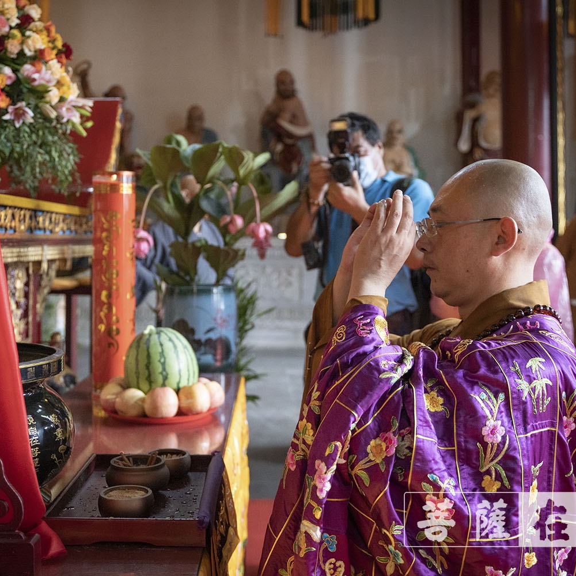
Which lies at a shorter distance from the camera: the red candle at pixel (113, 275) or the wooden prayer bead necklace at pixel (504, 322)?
wooden prayer bead necklace
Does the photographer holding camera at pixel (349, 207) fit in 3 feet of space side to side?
yes
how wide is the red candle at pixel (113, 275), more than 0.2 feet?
yes
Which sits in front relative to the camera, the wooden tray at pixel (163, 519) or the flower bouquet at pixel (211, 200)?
wooden tray
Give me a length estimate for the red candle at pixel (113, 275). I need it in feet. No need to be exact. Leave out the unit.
2
